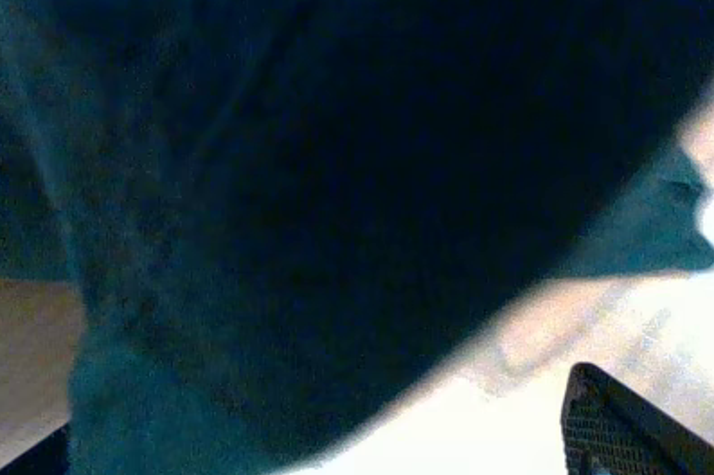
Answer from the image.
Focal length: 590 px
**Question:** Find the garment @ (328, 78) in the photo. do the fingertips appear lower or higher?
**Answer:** lower

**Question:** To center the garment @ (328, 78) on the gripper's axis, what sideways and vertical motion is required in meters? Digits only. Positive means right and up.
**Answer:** [-0.010, +0.020]

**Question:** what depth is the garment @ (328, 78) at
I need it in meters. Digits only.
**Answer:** 0.193

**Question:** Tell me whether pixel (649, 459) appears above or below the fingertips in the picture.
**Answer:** below

